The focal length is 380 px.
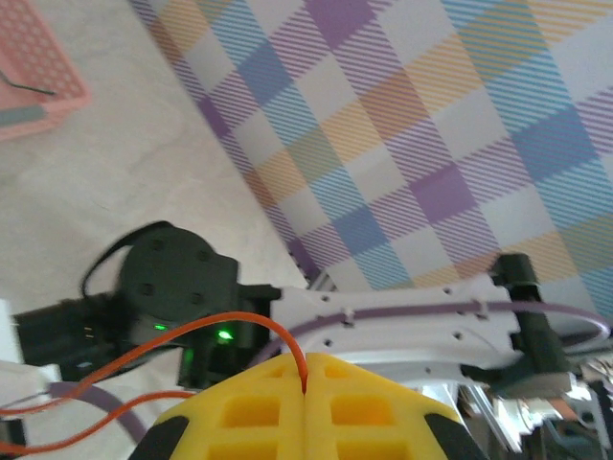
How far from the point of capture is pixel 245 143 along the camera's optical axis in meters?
0.77

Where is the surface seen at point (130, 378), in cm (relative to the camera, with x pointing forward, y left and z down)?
(43.7, 19.9, 17.2)

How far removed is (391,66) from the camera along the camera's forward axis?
0.60 meters

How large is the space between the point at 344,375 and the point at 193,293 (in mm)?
150

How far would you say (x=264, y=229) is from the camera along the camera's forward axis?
2.362 feet

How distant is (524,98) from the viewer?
54.7cm

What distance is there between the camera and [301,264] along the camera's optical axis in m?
0.84

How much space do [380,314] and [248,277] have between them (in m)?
0.40

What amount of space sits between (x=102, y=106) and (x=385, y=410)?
60.4cm

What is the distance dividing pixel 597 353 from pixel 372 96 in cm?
56.8

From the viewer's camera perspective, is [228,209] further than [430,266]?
No

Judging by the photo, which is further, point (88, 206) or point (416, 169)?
point (416, 169)

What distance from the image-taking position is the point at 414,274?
74.4 centimetres

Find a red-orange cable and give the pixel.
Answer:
(235,314)

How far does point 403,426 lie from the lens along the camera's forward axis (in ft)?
0.20

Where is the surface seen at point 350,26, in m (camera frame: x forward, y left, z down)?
(0.603, -0.079, -0.331)

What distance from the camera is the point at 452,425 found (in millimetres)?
61

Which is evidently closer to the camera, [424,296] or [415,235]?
[424,296]
